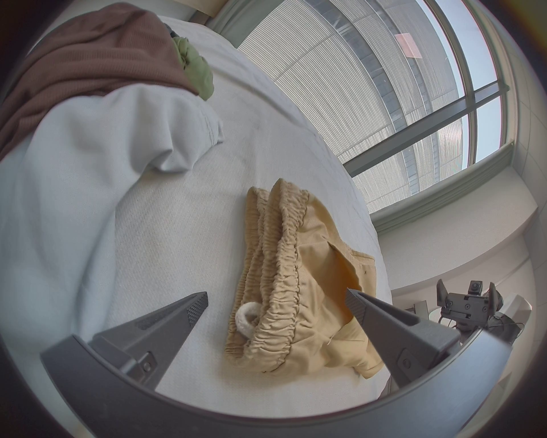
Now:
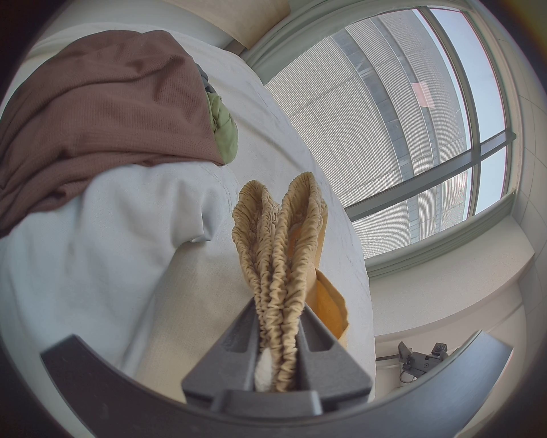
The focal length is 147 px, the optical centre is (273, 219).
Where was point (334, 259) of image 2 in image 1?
[341, 209]
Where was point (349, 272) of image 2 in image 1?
[357, 223]
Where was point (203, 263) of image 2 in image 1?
[182, 198]
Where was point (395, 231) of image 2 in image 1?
[397, 183]
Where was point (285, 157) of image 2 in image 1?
[271, 106]
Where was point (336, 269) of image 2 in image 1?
[345, 219]
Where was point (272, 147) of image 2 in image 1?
[254, 95]
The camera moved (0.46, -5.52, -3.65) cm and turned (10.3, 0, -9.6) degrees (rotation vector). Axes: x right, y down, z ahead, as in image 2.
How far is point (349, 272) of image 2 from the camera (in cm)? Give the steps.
Same point in image 1: (357, 223)
Lens distortion: too large to triangulate
Estimated depth ≈ 59.9 cm
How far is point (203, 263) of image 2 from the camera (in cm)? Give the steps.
Same point in image 1: (182, 198)
Lens distortion: too large to triangulate
Estimated depth ≈ 14.4 cm
